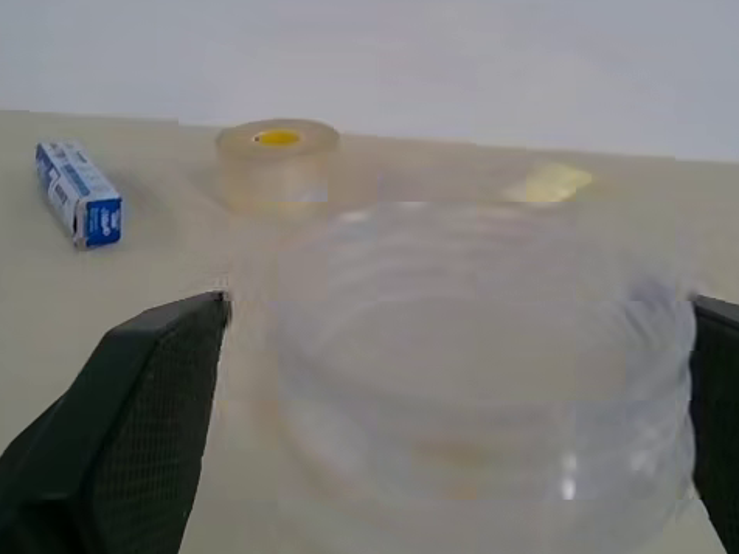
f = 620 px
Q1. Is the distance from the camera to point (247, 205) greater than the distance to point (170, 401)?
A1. Yes

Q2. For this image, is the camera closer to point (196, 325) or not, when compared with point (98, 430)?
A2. No

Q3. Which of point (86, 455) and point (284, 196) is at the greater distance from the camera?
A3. Point (284, 196)

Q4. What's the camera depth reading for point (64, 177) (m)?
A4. 0.427 m

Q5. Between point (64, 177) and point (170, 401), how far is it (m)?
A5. 0.411 m

